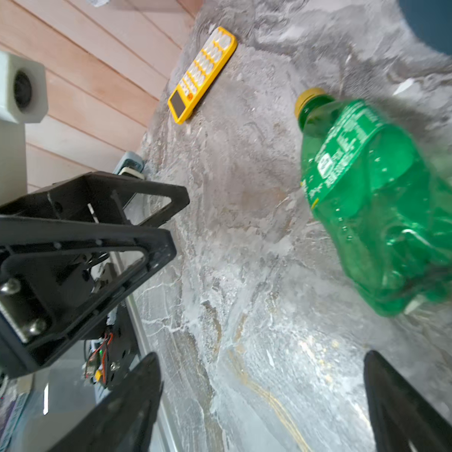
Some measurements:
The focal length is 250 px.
**Question:** What left/right and up/down correction puts the green bottle @ (408, 232) dead ahead of the jaws? Reply in plain English.
**Answer:** Move 66 millimeters to the right and 34 millimeters up to align with the green bottle @ (408, 232).

**Question:** If the end effector travels 20 millimeters straight along where it's pointed, does it stop short of the green bottle @ (408, 232)? Yes or no?
**Answer:** yes

